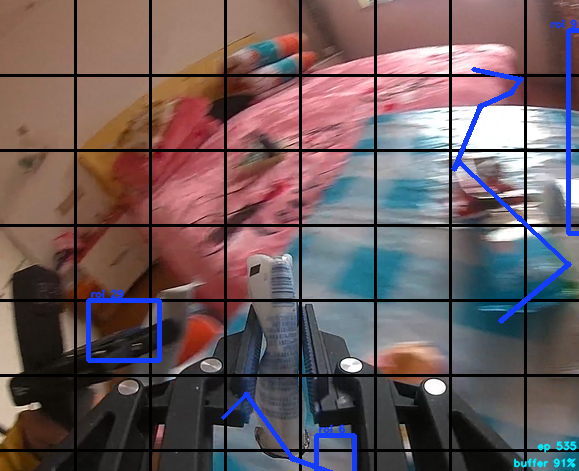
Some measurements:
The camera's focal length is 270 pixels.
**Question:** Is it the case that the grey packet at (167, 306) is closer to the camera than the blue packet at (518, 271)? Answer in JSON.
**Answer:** {"estimate": false}

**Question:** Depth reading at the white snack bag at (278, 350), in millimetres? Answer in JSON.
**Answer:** {"estimate_mm": 95}

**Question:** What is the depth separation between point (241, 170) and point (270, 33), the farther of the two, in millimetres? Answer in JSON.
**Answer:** {"estimate_mm": 1397}

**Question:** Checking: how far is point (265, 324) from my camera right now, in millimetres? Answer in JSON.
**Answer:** {"estimate_mm": 99}

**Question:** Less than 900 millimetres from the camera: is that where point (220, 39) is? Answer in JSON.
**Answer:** {"estimate": false}

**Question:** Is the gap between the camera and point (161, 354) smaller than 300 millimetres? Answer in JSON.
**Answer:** {"estimate": true}

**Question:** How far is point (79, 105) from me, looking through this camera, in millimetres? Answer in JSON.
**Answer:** {"estimate_mm": 1442}

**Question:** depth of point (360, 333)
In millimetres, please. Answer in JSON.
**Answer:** {"estimate_mm": 201}

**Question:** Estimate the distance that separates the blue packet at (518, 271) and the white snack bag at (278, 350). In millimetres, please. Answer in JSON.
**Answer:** {"estimate_mm": 162}

